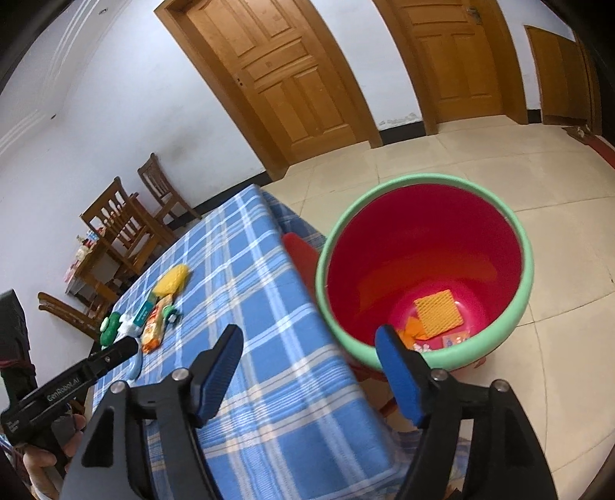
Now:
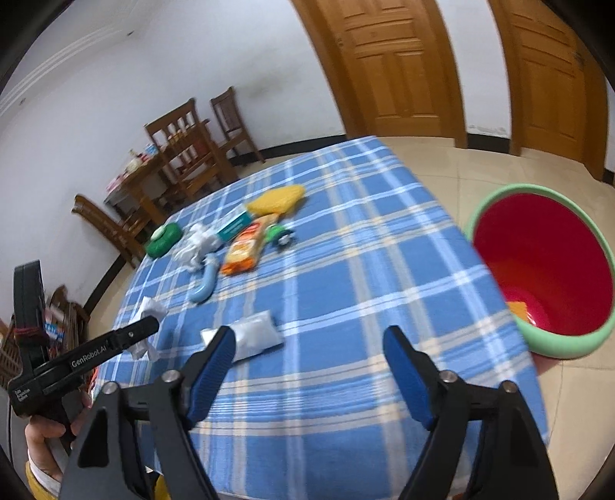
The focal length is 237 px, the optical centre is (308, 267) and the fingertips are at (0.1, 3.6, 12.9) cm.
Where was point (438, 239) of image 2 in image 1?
[271, 289]
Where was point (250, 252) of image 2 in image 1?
[154, 334]
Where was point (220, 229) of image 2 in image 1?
[134, 318]
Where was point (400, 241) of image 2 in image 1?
[242, 300]
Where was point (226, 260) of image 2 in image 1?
[142, 343]
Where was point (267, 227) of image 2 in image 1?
[163, 309]
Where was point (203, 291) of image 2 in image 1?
[134, 369]
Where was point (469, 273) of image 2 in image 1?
[291, 317]
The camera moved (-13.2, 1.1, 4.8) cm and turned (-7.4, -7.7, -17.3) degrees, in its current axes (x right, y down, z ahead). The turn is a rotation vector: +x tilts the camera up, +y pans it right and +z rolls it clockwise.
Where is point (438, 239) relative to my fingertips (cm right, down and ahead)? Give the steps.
Match in image 1: (271, 289)
Lens distortion: too large to triangulate
Estimated depth ≈ 20.2 cm
Right of the camera ≈ 12.5 cm
Down from the camera ≈ -2.7 cm
From the fingertips = (right, down, depth) - fingertips = (12.5, -2.7, 20.2) - (0.1, 3.6, 12.9) = (12.4, -6.3, 7.3) cm
Between the fingers? no
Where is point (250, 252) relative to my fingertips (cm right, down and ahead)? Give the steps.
Match in image 1: (154, 334)
Lens distortion: too large to triangulate
Estimated depth ≈ 26.8 cm
Right of the camera = (x - centre x) * depth / focal length = (250 - 308) * 26.8 / 237 = -6.6 cm
Down from the camera = (y - centre y) * depth / focal length = (252 - 267) * 26.8 / 237 = -1.7 cm
From the fingertips = (right, down, depth) - fingertips = (-6.6, -1.7, 26.8) - (0.1, 3.6, 12.9) = (-6.7, -5.3, 13.9) cm
Between the fingers? no
